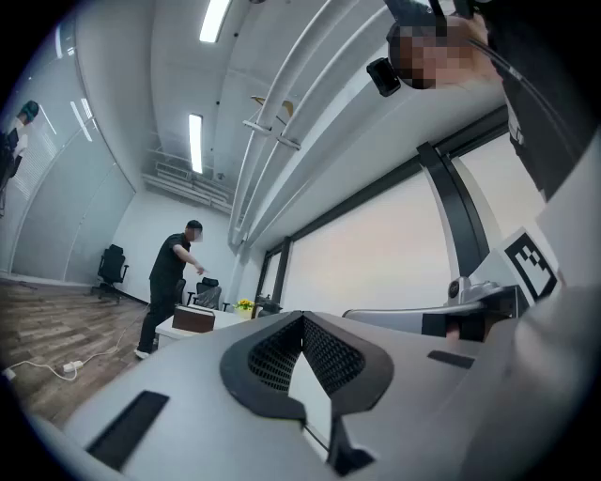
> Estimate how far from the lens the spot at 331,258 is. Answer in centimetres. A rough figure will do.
116
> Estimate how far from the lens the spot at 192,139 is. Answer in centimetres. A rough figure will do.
158
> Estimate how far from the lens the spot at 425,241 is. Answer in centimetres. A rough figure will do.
56
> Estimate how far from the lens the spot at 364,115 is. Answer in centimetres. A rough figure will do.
64
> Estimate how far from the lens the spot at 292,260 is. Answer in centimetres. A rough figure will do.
178
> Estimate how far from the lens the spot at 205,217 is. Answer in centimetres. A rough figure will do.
333
